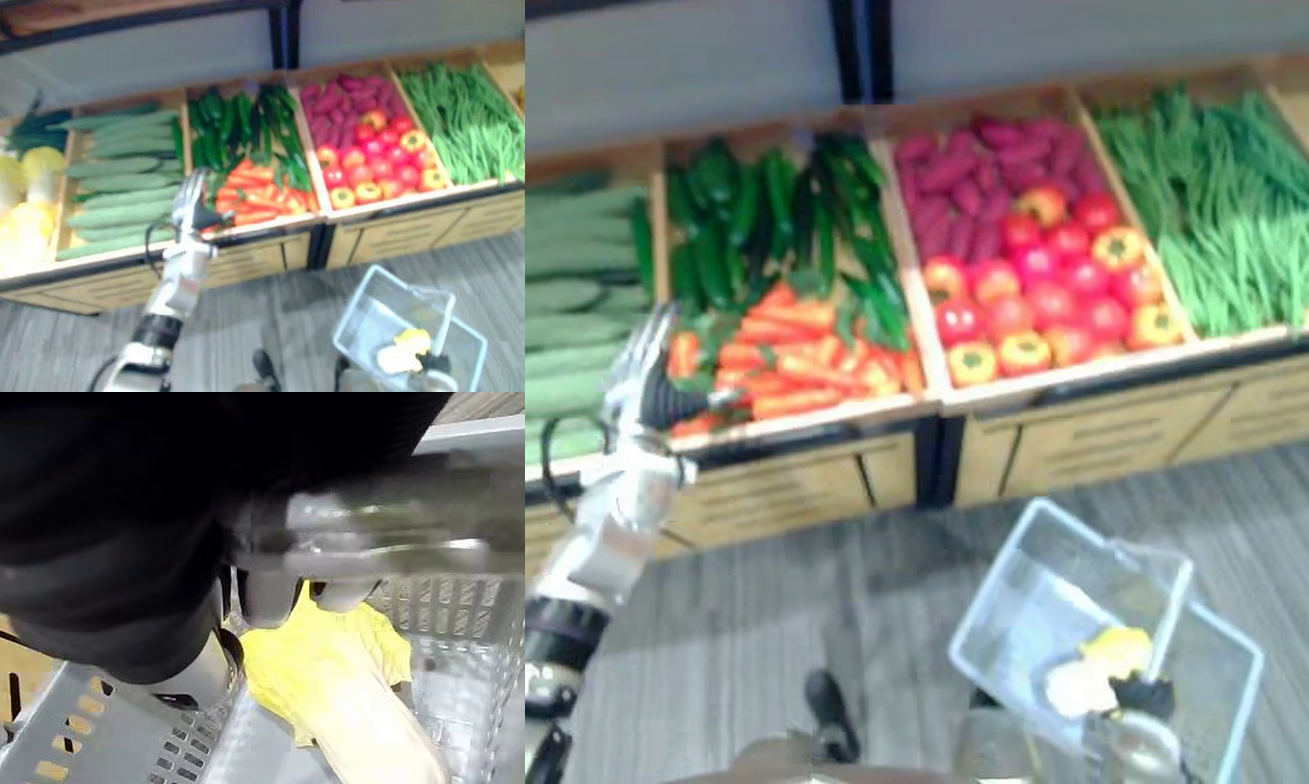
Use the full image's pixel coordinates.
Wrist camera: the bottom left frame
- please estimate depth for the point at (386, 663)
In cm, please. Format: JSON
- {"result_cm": 29.2}
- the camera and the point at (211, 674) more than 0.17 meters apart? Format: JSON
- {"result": false}
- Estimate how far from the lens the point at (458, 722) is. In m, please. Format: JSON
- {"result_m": 0.295}
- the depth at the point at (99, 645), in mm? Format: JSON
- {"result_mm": 70}
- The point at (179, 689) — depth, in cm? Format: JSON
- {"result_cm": 9.5}
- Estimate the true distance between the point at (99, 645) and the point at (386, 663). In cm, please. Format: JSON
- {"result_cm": 25.8}
